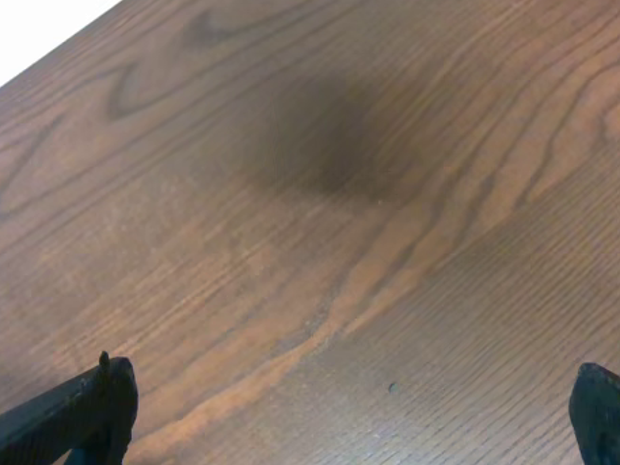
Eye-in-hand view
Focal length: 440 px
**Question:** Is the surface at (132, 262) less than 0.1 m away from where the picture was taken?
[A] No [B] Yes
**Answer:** A

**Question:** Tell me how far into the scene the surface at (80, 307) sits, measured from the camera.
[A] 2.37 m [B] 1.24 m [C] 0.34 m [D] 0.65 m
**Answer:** C

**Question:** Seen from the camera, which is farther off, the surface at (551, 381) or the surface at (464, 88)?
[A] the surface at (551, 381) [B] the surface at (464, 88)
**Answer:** B

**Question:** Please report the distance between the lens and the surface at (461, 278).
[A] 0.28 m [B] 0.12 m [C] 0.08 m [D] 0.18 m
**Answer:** A

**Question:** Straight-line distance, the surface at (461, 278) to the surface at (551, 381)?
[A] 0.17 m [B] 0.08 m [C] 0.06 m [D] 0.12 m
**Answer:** B

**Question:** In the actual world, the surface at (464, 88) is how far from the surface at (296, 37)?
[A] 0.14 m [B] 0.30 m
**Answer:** A

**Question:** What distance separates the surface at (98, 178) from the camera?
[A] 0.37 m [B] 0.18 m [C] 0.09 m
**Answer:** A

